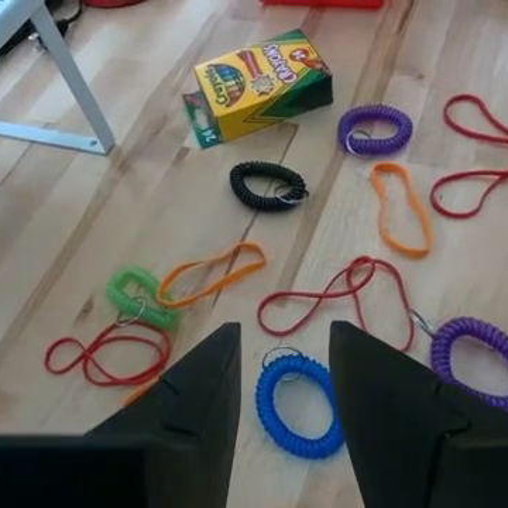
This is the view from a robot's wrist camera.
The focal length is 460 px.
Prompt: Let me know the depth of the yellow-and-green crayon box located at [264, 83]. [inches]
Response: ~14.1 inches.

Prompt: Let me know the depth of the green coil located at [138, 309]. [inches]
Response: ~11.7 inches.

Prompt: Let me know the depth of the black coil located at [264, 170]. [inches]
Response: ~13.4 inches.

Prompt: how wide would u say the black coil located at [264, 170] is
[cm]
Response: ~5.3 centimeters.

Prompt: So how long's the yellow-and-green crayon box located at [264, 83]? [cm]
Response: ~11.9 centimeters.

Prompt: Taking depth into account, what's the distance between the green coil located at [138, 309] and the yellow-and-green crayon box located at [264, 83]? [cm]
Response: ~19.9 centimeters.

